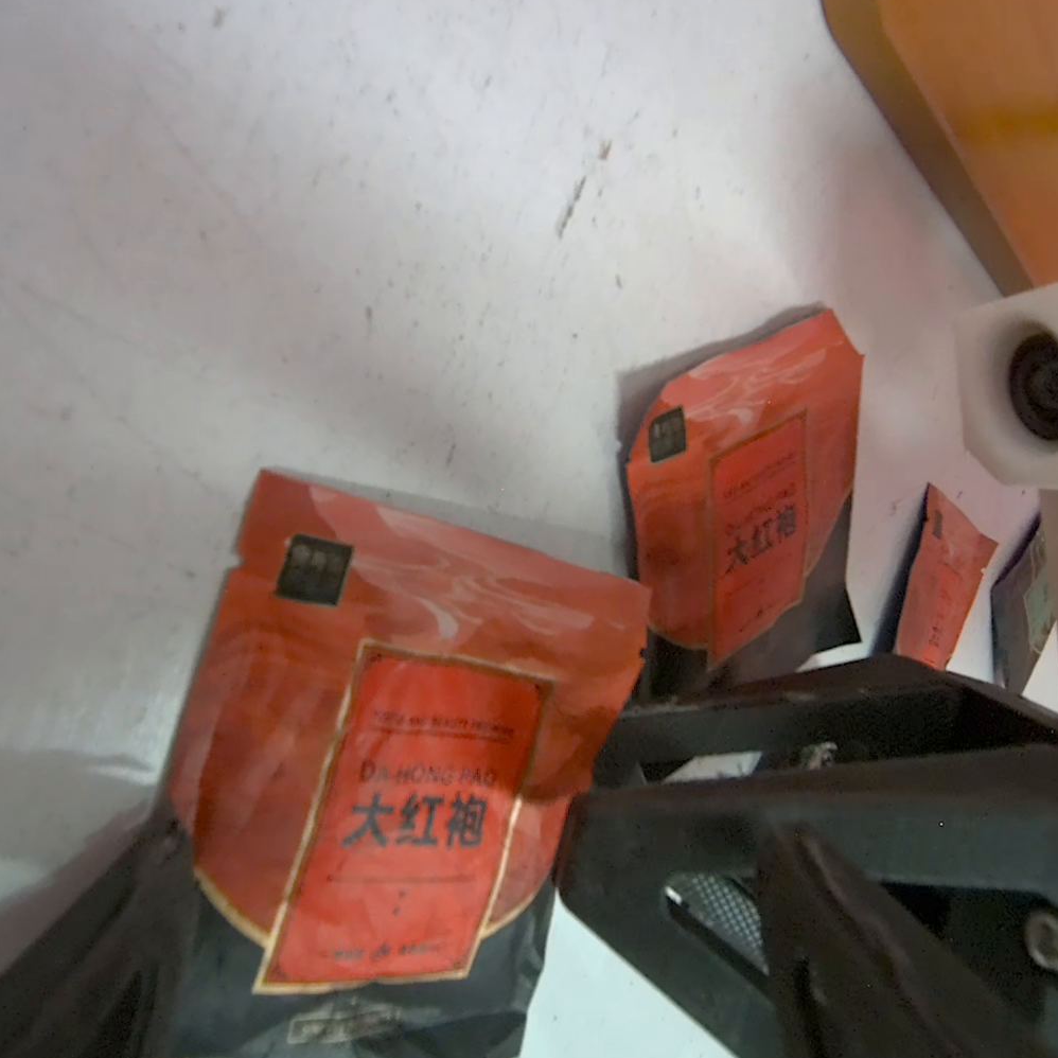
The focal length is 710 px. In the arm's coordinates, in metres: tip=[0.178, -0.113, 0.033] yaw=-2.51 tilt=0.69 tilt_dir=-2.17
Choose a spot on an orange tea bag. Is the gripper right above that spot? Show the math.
Orange tea bag: pixel (401, 772)
Where the gripper would land: (400, 785)
Gap right in the image ≈ 0.000 m
Gap up in the image ≈ 0.002 m
Image right, in the arm's axes = (cos(yaw), sin(yaw)) = (cos(-2.51), sin(-2.51)) = (-0.807, -0.590)
Image up, in the arm's axes = (-sin(yaw), cos(yaw)) = (0.590, -0.807)
Move = gap right × image right + gap up × image up = 0.000 × (-0.807, -0.590) + 0.002 × (0.590, -0.807) = (0.001, -0.002) m
New position = tip + move = (0.178, -0.113) + (0.001, -0.002) = (0.179, -0.115) m
Length of the move = √(0.001² + (-0.002)²) = 0.002 m
Lined up (within 0.02 m)? 0.002 < 0.02, so yes
